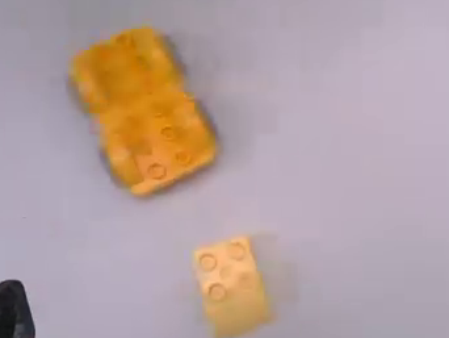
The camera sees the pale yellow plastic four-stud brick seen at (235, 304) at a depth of 27 centimeters.
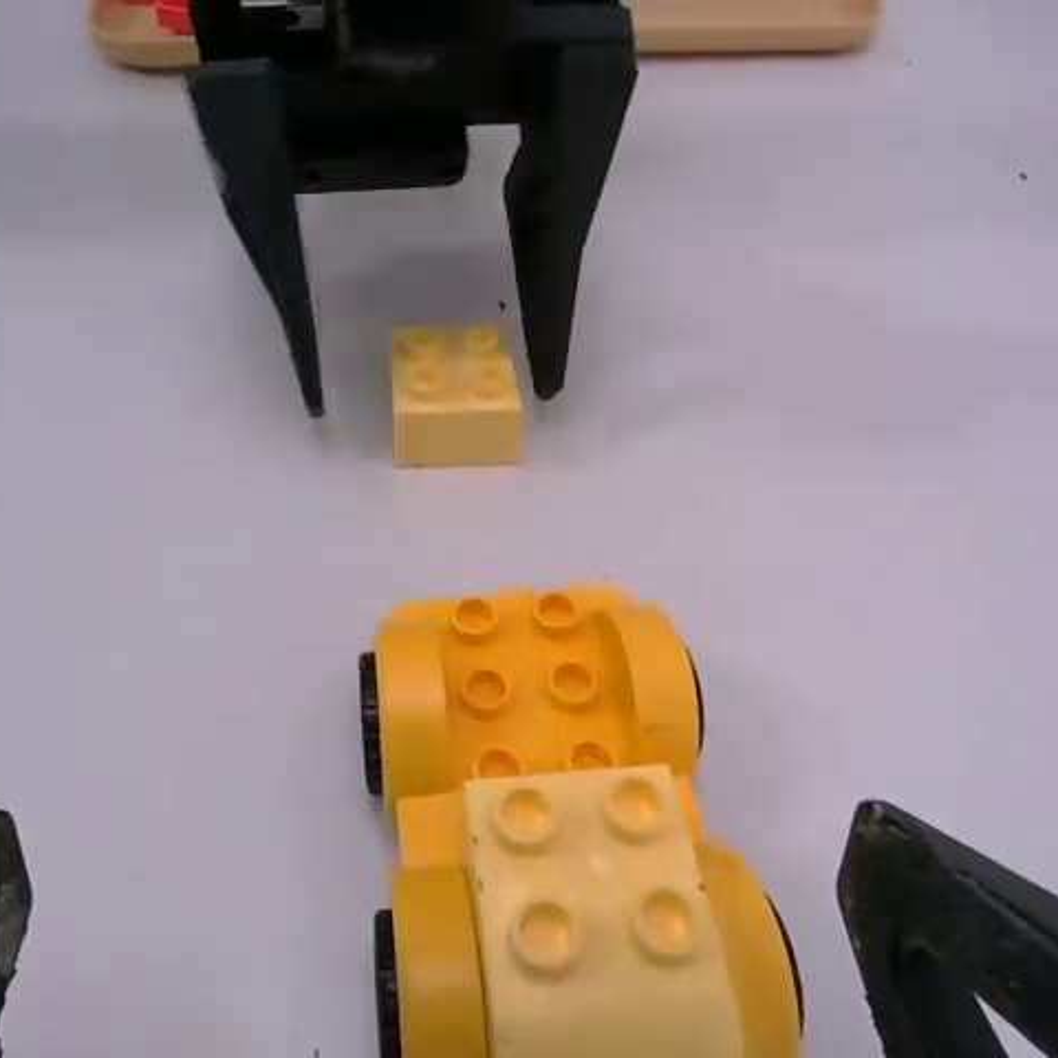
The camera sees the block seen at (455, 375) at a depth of 22 centimeters.
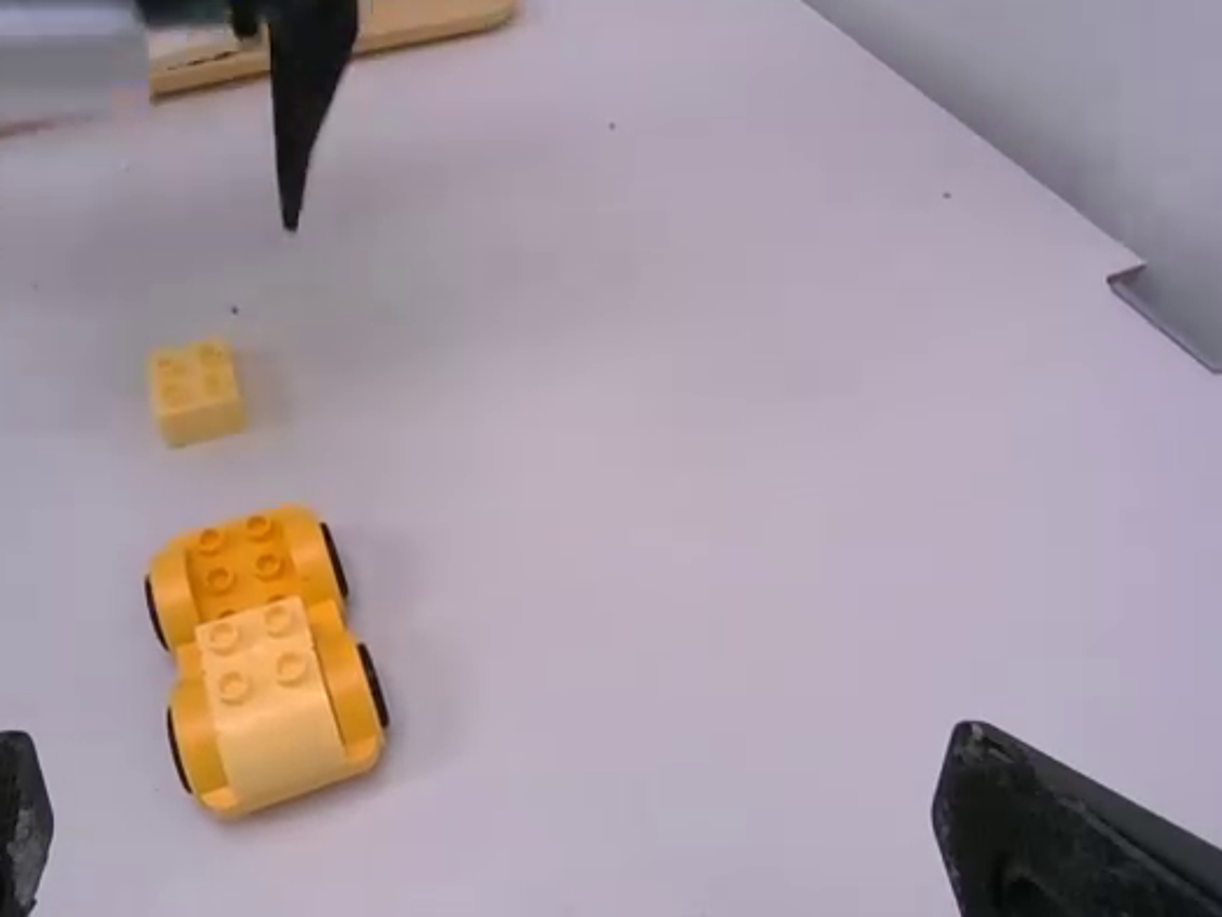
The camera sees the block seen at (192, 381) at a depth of 35 centimeters.
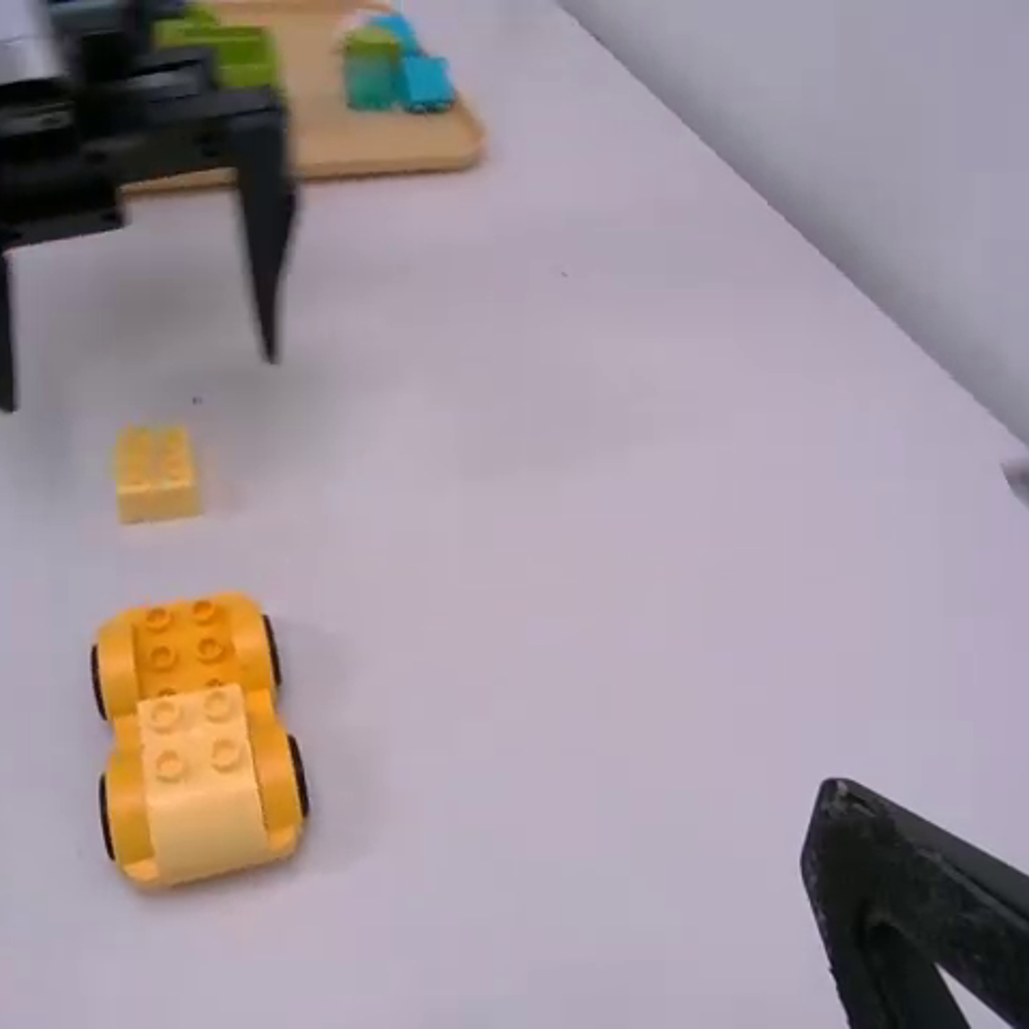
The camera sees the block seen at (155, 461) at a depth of 34 centimeters.
